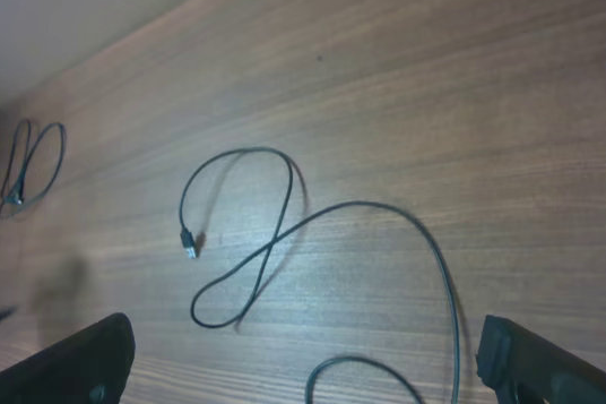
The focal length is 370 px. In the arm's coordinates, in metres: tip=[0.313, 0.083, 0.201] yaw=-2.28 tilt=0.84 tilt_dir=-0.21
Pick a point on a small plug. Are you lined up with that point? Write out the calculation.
Small plug: pixel (185, 235)
Where the gripper would land if lowered straight down: (446, 317)
Gap right in the picture ≈ -0.283 m
Gap up in the picture ≈ 0.086 m
Picture right, in the arm's axes = (cos(yaw), sin(yaw)) = (cos(-2.28), sin(-2.28)) = (-0.651, -0.759)
Picture up, in the arm's axes = (-sin(yaw), cos(yaw)) = (0.759, -0.651)
Move = gap right · picture right + gap up · picture up = -0.283 · (-0.651, -0.759) + 0.086 · (0.759, -0.651) = (0.250, 0.159) m
Goal = tip + move = (0.313, 0.083) + (0.250, 0.159) = (0.563, 0.242) m
Distance to move = √(0.250² + 0.159²) = 0.296 m
Lined up (within 0.02 m)? 0.296 ≥ 0.02, so no
